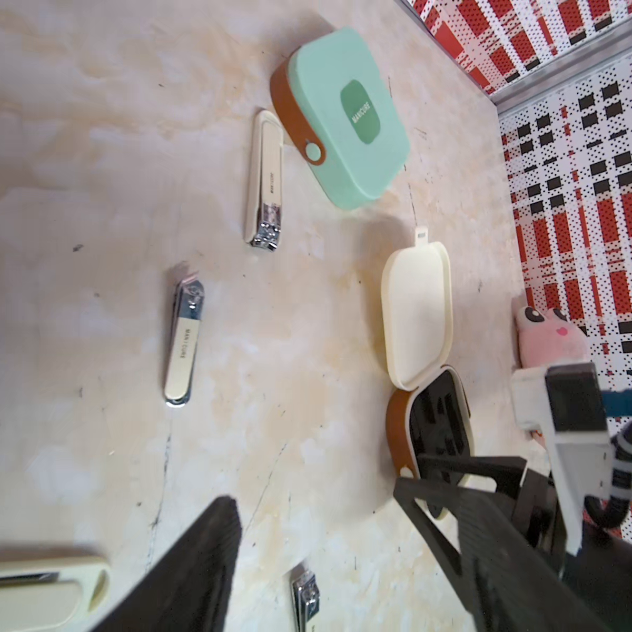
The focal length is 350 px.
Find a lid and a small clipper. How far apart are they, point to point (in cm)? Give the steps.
Lid: at (417, 268), depth: about 31.4 cm
Small clipper: at (263, 227), depth: about 20.5 cm
Offset in the image plane: about 11.2 cm
Depth offset = 31.4 - 20.5 = 10.9 cm
Distance = sqrt(offset in the image plane^2 + depth offset^2) = sqrt(11.2^2 + 10.9^2) = 15.6 cm
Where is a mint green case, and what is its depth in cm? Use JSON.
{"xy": [337, 86], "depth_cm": 25.1}
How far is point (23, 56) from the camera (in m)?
0.14
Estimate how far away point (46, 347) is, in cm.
13.6
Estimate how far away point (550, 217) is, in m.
0.65
